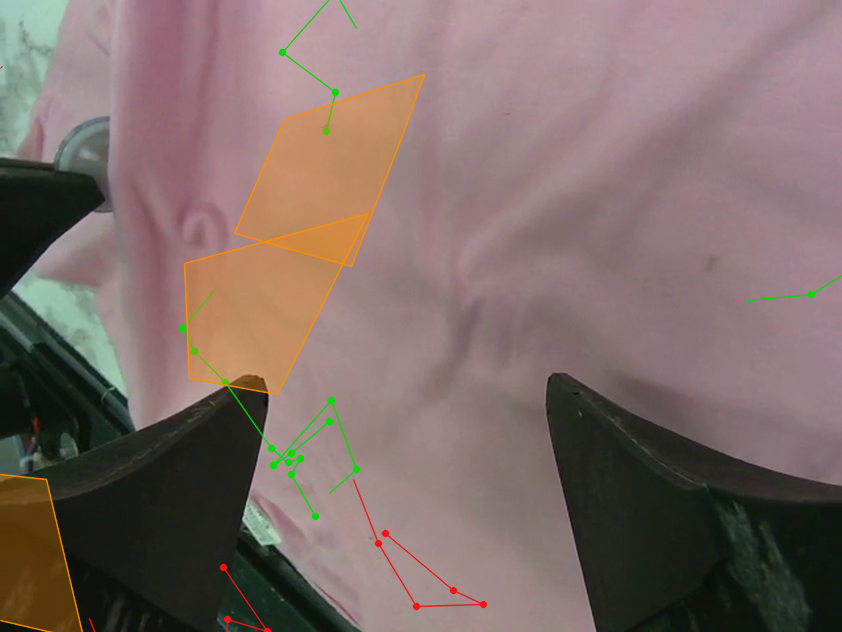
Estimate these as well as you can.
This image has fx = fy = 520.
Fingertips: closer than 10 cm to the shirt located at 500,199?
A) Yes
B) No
A)
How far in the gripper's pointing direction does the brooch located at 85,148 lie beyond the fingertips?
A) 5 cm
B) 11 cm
B)
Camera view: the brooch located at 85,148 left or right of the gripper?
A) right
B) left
B)
